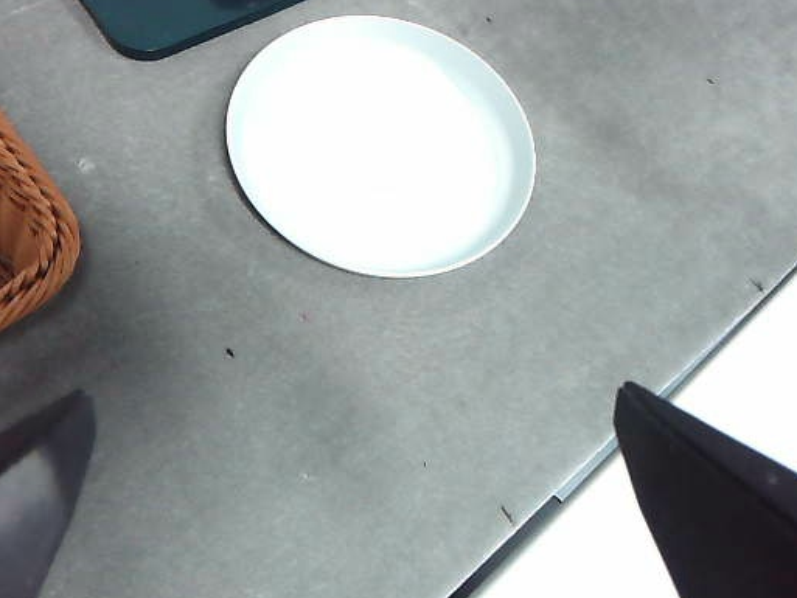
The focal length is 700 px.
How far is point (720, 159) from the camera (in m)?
0.481
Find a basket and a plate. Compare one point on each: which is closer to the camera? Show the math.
Basket: pixel (10, 219), depth ~ 33.3 cm
Plate: pixel (379, 142), depth ~ 43.5 cm
Comparison: 33.3 < 43.5
Closer to the camera: basket
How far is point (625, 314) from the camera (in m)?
0.413
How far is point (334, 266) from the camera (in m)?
0.395
